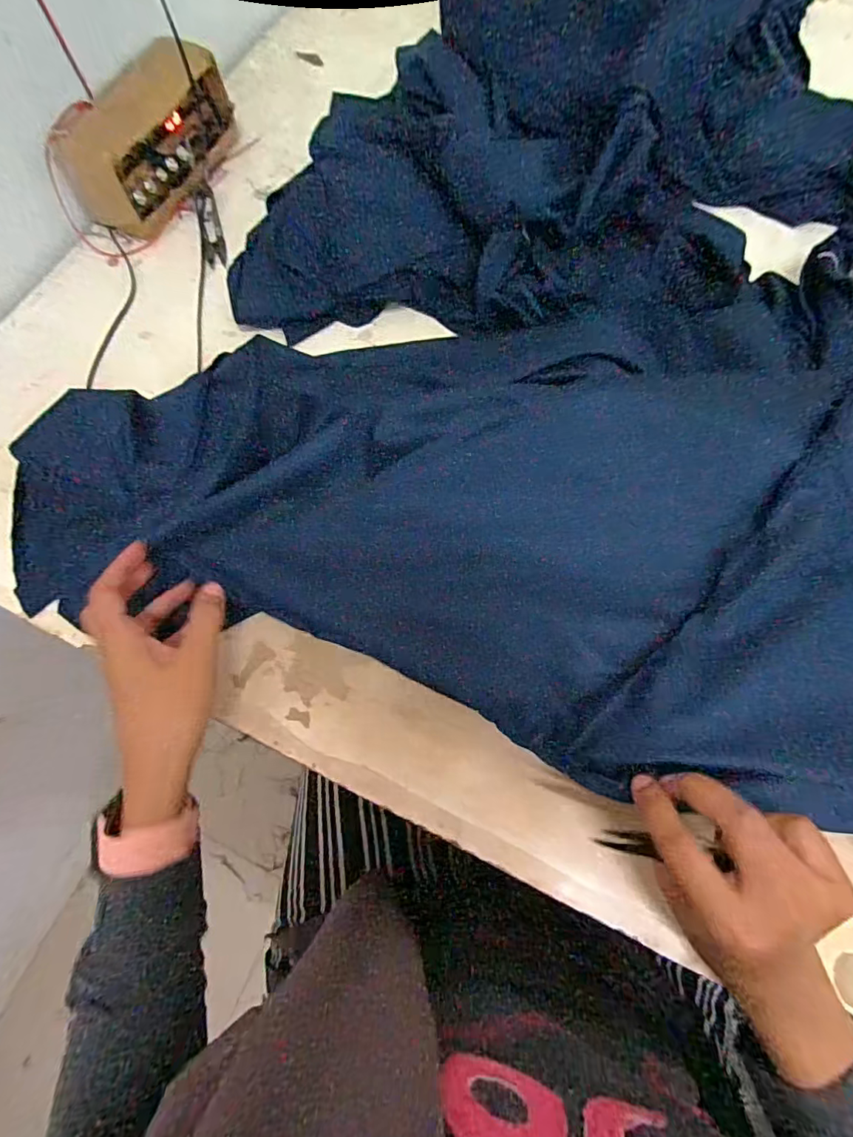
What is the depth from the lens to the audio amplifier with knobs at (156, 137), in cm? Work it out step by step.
Edges: (76, 202), (220, 72)
True span parallel to the image plane ≈ 19.9 cm
Apparent span = √((220 - 76)² + (202 - 72)²) = 194 px
Focal length ≈ 510 px
Distance from the camera = focal length × true span / apparent span = 510 × 19.9 / 194 = 52.3 cm
